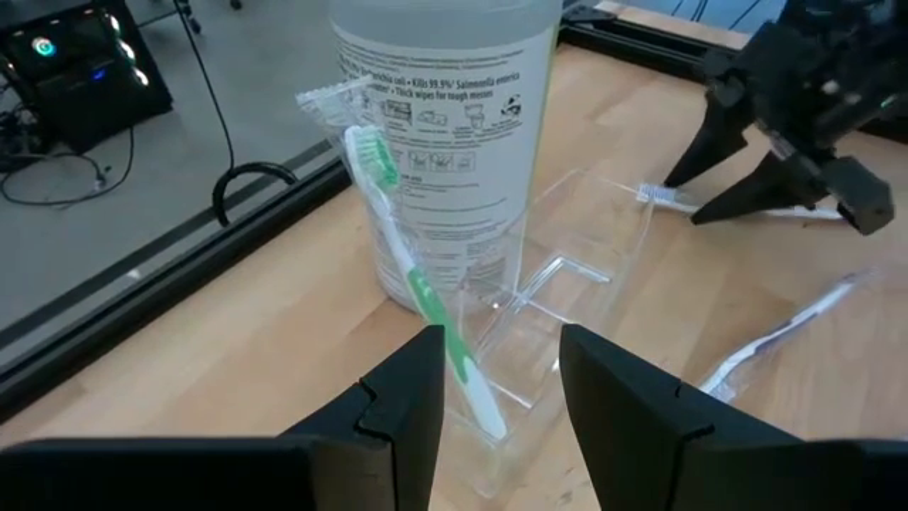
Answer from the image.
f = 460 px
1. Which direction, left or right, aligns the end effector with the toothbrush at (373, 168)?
left
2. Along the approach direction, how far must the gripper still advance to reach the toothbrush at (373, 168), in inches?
3.4
